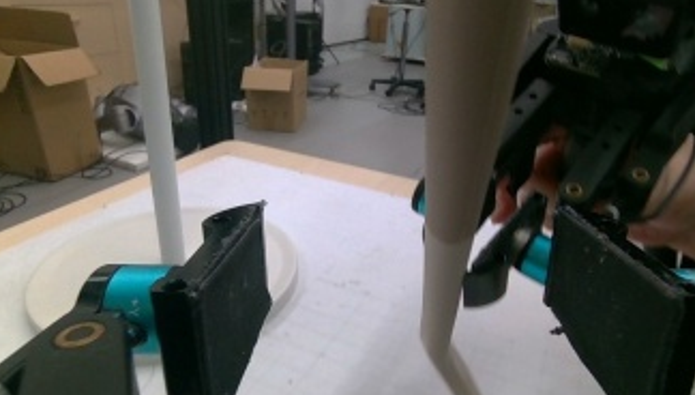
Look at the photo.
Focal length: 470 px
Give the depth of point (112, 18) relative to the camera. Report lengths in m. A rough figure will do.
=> 2.7 m
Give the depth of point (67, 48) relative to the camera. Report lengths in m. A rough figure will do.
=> 2.0 m
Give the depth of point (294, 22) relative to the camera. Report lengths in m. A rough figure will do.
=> 3.6 m
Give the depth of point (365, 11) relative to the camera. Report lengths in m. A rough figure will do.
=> 5.0 m
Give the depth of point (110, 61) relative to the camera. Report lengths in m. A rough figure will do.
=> 2.8 m
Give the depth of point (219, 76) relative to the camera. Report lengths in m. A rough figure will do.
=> 1.4 m
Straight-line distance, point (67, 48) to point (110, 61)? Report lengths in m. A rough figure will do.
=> 0.8 m
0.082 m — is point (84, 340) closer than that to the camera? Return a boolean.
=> True
